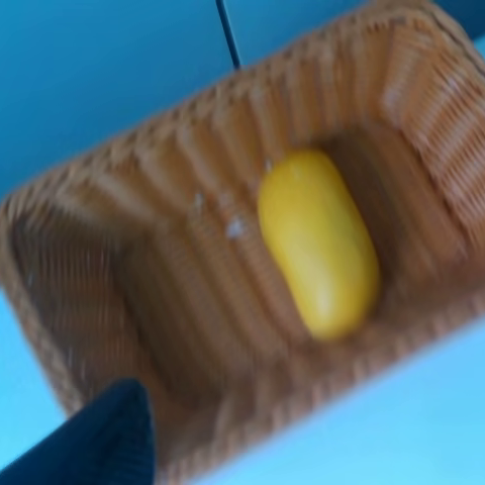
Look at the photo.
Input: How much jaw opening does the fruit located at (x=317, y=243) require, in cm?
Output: 6.4 centimetres.
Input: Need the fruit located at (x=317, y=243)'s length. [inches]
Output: 4.7 inches.
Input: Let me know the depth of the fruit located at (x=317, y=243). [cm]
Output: 38.3 centimetres.
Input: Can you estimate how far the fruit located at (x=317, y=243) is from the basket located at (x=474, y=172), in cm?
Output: 11.0 centimetres.
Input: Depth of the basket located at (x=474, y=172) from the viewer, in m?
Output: 0.393 metres.
